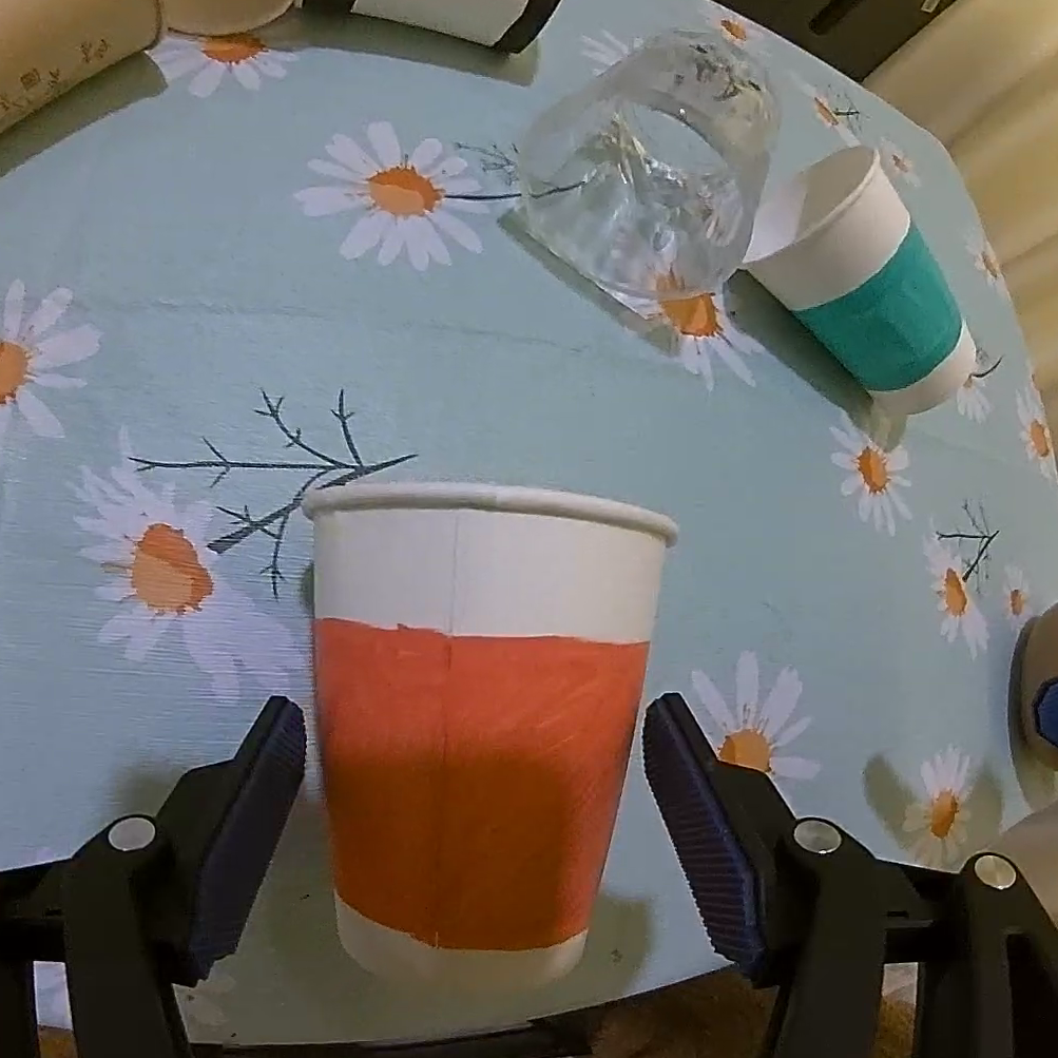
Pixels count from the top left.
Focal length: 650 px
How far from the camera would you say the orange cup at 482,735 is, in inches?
3.8 in from the camera.
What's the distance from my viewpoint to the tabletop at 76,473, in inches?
The depth is 5.5 in.
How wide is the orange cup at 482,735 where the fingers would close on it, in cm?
About 5.5 cm, judging by the image.
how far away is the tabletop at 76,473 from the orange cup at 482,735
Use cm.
I'd say 11.9 cm.
